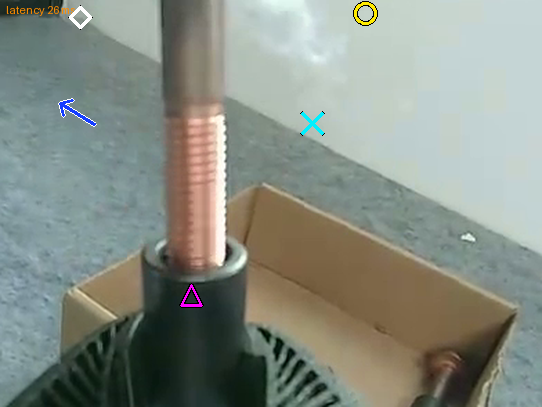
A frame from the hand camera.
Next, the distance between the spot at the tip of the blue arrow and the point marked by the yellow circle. 10.4in.
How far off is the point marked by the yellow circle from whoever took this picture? 19.6in.
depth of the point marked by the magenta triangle 4.1in.
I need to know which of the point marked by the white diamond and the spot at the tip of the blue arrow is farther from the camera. The point marked by the white diamond.
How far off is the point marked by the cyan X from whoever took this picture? 21.9in.
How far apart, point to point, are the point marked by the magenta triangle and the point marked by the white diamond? 26.9in.
